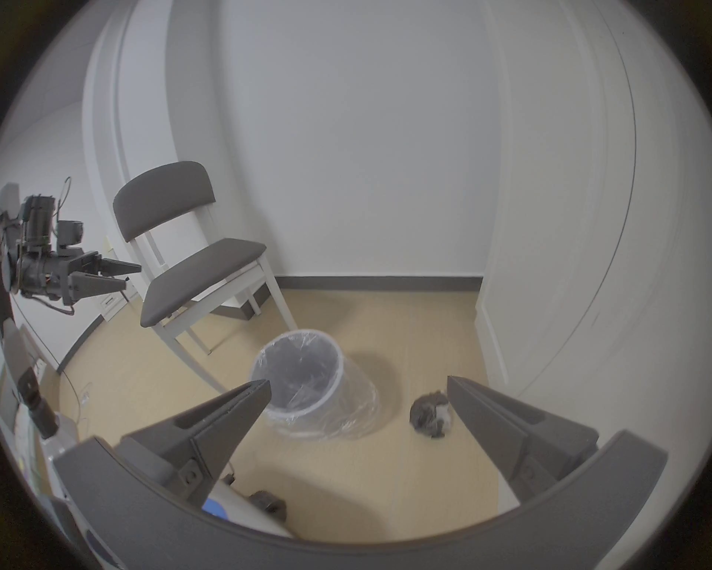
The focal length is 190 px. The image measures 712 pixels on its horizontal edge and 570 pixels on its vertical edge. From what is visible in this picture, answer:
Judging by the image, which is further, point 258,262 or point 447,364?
point 447,364

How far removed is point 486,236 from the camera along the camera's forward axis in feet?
2.230

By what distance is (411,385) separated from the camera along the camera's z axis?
55.1 centimetres

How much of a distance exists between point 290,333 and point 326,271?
53.7 centimetres

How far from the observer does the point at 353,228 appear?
81.1 cm

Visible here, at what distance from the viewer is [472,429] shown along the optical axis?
0.064 meters

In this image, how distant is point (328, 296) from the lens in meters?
1.010

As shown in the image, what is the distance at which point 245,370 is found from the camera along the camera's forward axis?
2.216 ft

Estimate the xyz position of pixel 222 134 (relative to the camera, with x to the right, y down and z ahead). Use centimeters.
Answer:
(-62.8, -71.1, 64.0)

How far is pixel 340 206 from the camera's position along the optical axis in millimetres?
764

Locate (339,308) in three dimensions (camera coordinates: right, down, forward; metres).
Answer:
(-0.077, 0.110, 0.910)

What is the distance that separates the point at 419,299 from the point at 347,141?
0.732m

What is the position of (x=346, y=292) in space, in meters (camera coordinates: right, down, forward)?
(-0.046, 0.038, 1.010)

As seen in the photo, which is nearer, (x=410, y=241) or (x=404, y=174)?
(x=404, y=174)

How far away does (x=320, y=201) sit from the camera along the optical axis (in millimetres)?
769

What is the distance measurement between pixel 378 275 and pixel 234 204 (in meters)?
0.798

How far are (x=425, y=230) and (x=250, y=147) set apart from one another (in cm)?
85.5

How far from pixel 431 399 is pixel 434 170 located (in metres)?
0.710

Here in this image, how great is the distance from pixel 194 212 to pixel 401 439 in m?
1.066

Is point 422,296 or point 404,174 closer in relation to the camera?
point 404,174

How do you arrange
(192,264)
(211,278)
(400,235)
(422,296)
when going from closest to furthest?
(211,278) < (192,264) < (400,235) < (422,296)

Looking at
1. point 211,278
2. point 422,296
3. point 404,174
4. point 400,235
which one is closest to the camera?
point 211,278

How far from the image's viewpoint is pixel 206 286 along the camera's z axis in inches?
15.38
